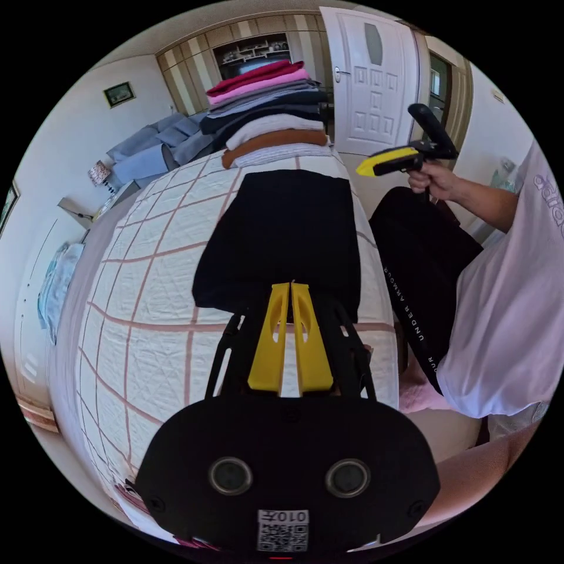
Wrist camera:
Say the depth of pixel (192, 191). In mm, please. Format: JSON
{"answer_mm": 478}
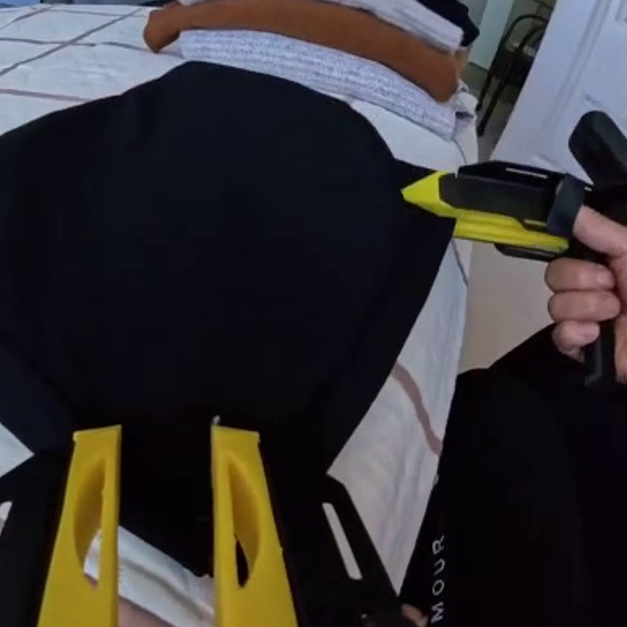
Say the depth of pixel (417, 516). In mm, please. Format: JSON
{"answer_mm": 273}
